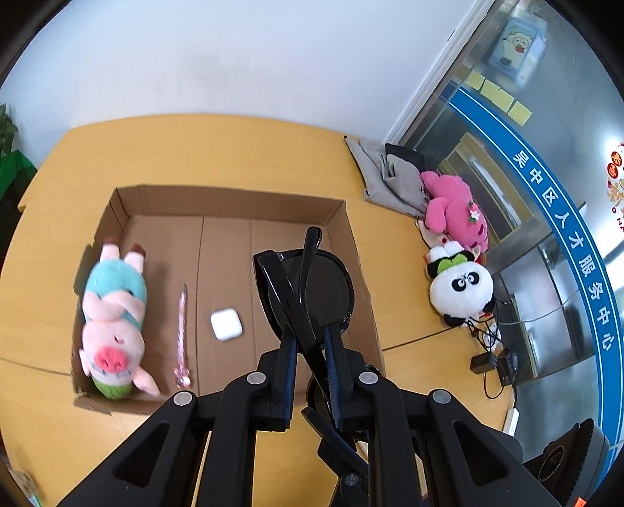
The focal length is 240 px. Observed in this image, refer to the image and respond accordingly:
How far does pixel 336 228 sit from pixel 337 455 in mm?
426

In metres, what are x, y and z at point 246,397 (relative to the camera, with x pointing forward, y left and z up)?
(0.065, 0.019, -0.039)

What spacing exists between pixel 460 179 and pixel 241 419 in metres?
0.835

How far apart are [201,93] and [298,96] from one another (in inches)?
12.45

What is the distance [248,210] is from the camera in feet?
1.441

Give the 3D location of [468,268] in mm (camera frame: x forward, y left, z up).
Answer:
(480, -372, 1)

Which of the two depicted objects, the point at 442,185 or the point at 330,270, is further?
the point at 442,185

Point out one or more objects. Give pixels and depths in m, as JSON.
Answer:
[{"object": "pink pig plush", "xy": [113, 312], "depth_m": 0.209}, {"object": "open cardboard box", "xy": [234, 203], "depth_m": 0.414}, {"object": "charger", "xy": [491, 363], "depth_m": 0.440}, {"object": "white earbud case", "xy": [226, 324], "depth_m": 0.338}, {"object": "panda plush", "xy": [460, 289], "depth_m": 0.466}, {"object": "pink pen", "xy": [181, 335], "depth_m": 0.314}]

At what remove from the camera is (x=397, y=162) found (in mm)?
723

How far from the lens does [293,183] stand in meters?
0.572

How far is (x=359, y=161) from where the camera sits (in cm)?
69.7

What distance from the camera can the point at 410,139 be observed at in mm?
866

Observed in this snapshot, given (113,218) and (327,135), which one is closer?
(113,218)

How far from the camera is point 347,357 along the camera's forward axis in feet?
0.286

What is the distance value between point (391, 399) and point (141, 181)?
1.933ft

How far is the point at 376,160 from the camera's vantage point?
73.5 centimetres

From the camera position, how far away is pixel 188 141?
0.531m
